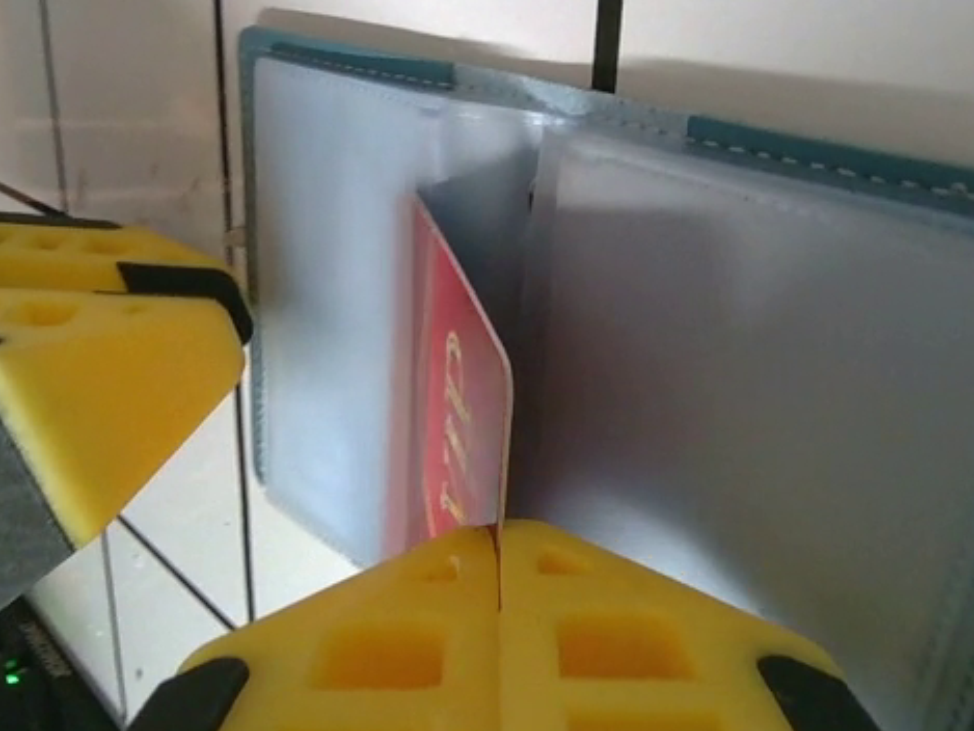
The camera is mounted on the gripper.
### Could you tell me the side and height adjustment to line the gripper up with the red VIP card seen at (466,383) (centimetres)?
Lining the jaws up with the red VIP card seen at (466,383) requires a translation of 0.4 centimetres to the left and 1.1 centimetres up.

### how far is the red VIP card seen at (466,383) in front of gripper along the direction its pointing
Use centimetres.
The along-axis distance from the fingertips to the red VIP card seen at (466,383) works out to 2.2 centimetres.

